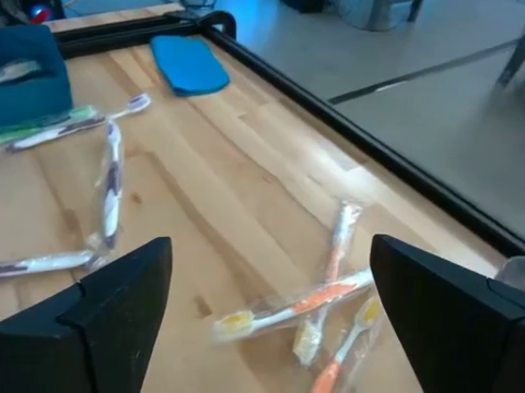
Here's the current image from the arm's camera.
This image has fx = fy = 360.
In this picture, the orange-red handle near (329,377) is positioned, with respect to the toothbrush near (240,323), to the right.
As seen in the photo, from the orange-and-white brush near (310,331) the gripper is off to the left.
